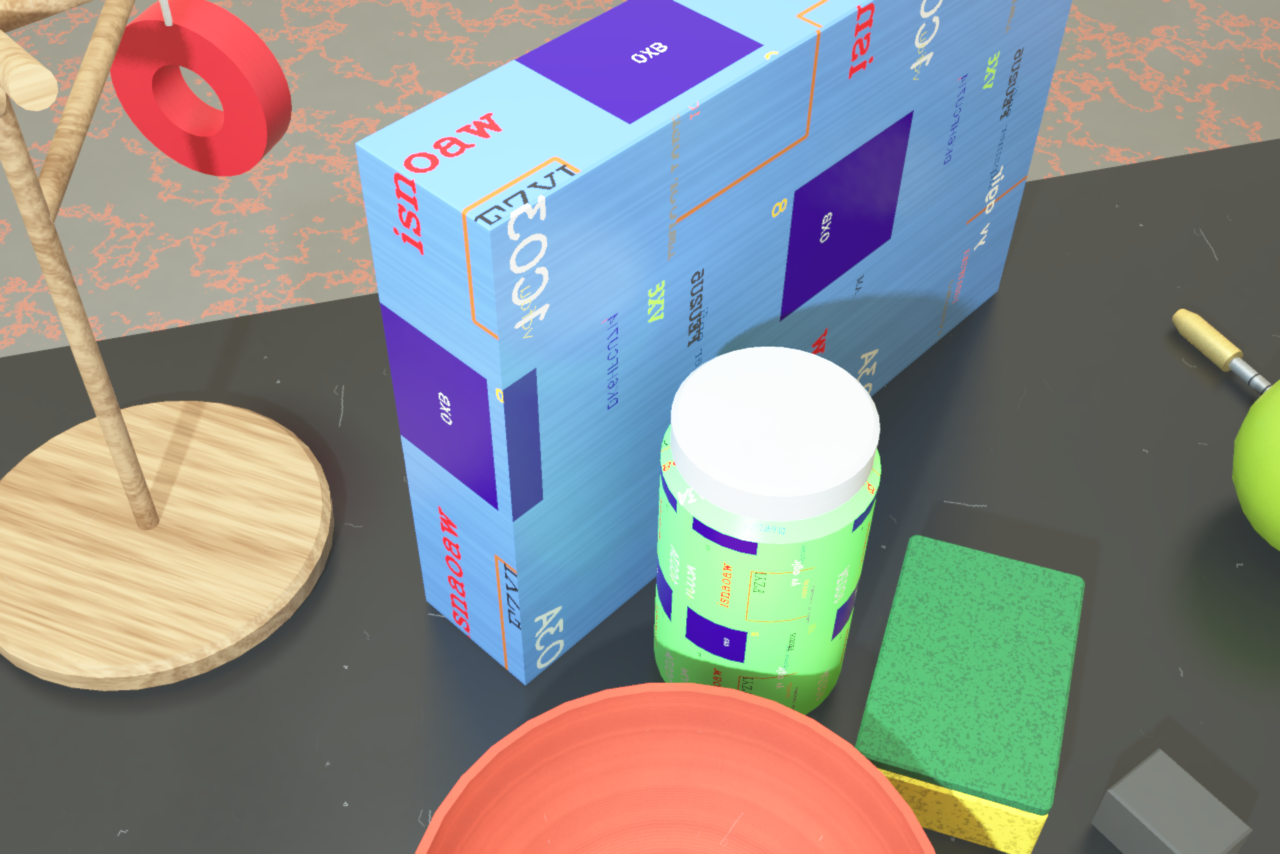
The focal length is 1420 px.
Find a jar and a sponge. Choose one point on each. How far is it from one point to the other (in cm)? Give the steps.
Jar: at (763, 524), depth ≈ 41.7 cm
Sponge: at (974, 691), depth ≈ 46.7 cm
Gap in the image plane ≈ 9.4 cm
Depth gap = 46.7 − 41.7 = 5.0 cm
Straight-line distance = √(gap in the image plane² + depth gap²) = √(9.4² + 5.0²) = 10.6 cm
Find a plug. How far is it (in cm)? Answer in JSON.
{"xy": [1217, 348], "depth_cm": 62.1}
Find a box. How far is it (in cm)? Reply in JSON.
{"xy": [672, 259], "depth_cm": 43.1}
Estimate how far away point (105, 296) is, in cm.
186.5
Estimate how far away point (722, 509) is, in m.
0.420
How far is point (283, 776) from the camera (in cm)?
48.0
